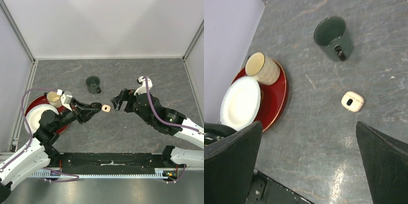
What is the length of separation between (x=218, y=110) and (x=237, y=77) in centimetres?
20.2

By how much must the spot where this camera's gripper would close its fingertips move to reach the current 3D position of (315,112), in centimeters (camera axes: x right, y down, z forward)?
(2.5, 0.9, 33.0)

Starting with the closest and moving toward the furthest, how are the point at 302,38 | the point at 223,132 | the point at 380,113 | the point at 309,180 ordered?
the point at 223,132, the point at 380,113, the point at 309,180, the point at 302,38

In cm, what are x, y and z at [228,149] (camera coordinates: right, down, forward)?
(-4.2, 2.6, 9.0)

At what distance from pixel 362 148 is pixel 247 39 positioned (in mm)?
833

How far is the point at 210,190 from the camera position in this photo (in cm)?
7.4

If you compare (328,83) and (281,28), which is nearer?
(328,83)

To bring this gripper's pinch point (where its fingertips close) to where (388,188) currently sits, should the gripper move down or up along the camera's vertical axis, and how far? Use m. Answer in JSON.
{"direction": "down", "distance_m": 0.026}

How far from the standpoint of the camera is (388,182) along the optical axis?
8.7 centimetres

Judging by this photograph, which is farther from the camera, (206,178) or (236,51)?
(236,51)

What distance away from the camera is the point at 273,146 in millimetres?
519

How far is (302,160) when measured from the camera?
0.456 meters

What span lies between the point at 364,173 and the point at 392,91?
0.202m

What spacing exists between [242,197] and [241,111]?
1.772 feet

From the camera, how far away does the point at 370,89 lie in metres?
0.418

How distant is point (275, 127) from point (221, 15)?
21.21 inches

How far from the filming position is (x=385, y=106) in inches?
15.23

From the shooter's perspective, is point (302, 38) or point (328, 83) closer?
point (328, 83)

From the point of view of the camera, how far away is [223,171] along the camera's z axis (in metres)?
0.085

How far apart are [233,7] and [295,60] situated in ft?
1.365

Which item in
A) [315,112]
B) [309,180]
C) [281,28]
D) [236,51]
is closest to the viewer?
[309,180]

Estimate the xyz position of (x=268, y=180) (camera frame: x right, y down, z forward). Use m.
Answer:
(-0.109, 0.231, 0.489)

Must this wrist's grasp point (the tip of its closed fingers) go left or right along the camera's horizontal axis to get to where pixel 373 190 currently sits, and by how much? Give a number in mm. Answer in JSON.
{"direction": "right", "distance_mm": 42}

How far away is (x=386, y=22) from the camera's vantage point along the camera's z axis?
0.447 m

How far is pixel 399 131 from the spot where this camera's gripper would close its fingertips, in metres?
0.296

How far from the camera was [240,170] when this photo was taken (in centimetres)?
10.5

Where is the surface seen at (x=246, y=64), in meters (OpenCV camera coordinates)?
(-0.198, -0.125, 0.560)
